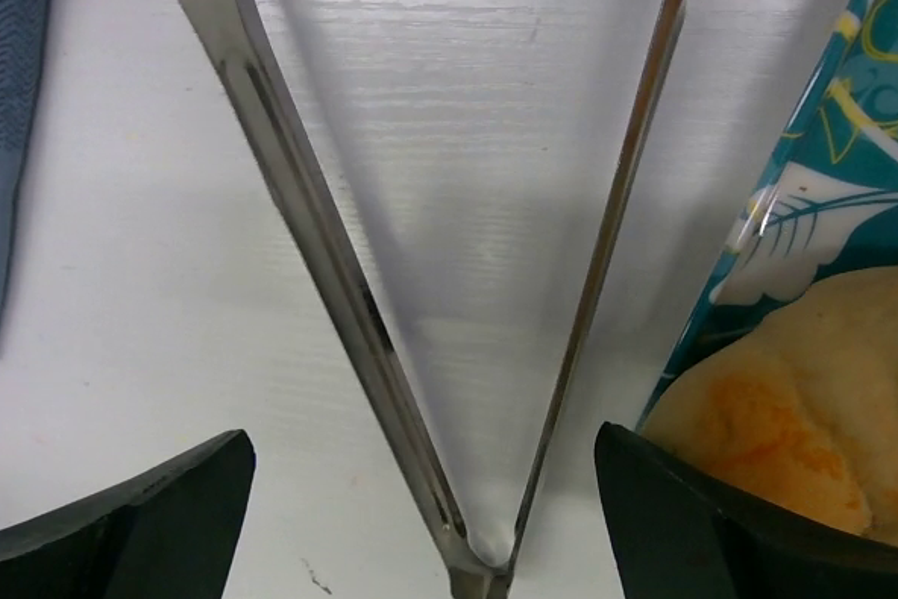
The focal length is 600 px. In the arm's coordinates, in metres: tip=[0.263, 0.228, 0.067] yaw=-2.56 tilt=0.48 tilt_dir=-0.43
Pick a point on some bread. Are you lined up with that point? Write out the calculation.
Bread: at (803, 414)
Spot straight below the gripper: (463, 365)
Offset right in the picture ~ 0.080 m
Offset up in the picture ~ 0.023 m (as if seen from straight overhead; perspective puts the point's pixel below the landing spot)
Picture right, in the arm's axes = (cos(yaw), sin(yaw)) = (cos(-2.56), sin(-2.56)) = (-0.836, -0.549)
Picture up, in the arm's axes = (-sin(yaw), cos(yaw)) = (0.549, -0.836)
Move = offset right * picture right + offset up * picture up = 0.080 * (-0.836, -0.549) + 0.023 * (0.549, -0.836) = (-0.054, -0.063) m
Goal = tip + move = (0.263, 0.228) + (-0.054, -0.063) = (0.209, 0.165) m
Distance to move = sqrt((-0.054)**2 + (-0.063)**2) = 0.083 m
Lined up (within 0.02 m)? 0.083 >= 0.02, so no
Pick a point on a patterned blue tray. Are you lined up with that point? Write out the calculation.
Patterned blue tray: at (838, 205)
Spot straight below the gripper: (463, 365)
Offset right in the picture ~ 0.088 m
Offset up in the picture ~ 0.054 m
Picture right, in the arm's axes = (cos(yaw), sin(yaw)) = (cos(-2.56), sin(-2.56)) = (-0.836, -0.549)
Picture up, in the arm's axes = (-sin(yaw), cos(yaw)) = (0.549, -0.836)
Move = offset right * picture right + offset up * picture up = 0.088 * (-0.836, -0.549) + 0.054 * (0.549, -0.836) = (-0.044, -0.093) m
Goal = tip + move = (0.263, 0.228) + (-0.044, -0.093) = (0.219, 0.135) m
Distance to move = sqrt((-0.044)**2 + (-0.093)**2) = 0.103 m
Lined up (within 0.02 m)? 0.103 >= 0.02, so no
